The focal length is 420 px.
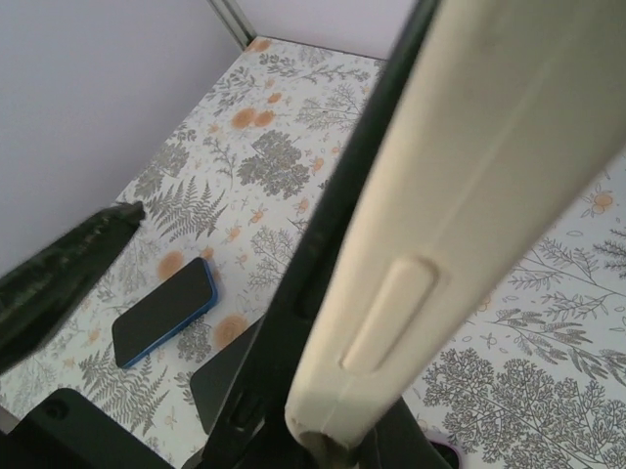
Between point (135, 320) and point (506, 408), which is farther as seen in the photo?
point (135, 320)

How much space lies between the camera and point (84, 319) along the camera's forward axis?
56.5 cm

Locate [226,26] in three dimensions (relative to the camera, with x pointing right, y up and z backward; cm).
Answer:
(-15.0, 36.1, -73.8)

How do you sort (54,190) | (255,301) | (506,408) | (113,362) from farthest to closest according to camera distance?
(54,190)
(113,362)
(255,301)
(506,408)

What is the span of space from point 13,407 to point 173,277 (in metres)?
0.271

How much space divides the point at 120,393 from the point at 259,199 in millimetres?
271

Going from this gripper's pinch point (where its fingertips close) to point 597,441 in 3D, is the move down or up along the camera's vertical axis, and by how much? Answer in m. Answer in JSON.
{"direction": "down", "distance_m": 0.105}

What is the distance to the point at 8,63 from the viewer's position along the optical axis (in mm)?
565

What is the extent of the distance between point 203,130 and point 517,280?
500mm

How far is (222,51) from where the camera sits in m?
0.751

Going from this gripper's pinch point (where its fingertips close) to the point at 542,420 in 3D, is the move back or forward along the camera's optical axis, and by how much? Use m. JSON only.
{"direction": "forward", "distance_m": 0.195}

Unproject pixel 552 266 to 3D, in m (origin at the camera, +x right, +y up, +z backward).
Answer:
(0.198, -0.026, -0.336)

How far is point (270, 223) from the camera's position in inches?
19.64

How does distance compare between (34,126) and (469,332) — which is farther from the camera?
(34,126)

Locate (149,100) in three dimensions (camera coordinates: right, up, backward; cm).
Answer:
(-26.8, 22.1, -70.3)

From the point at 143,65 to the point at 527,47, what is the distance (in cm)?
74.8

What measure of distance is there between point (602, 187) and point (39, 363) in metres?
0.676

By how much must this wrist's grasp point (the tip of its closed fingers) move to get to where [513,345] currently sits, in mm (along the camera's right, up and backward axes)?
(151, -53, -226)

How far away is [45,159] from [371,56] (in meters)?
0.498

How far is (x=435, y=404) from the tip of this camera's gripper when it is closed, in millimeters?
269

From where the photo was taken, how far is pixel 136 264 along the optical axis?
0.571 metres

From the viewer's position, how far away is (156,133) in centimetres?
73.3

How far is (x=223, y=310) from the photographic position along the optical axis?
0.469 m

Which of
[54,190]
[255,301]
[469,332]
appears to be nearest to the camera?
[469,332]

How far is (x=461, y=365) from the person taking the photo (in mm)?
331

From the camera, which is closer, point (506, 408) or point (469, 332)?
point (506, 408)

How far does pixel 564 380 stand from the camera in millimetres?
295
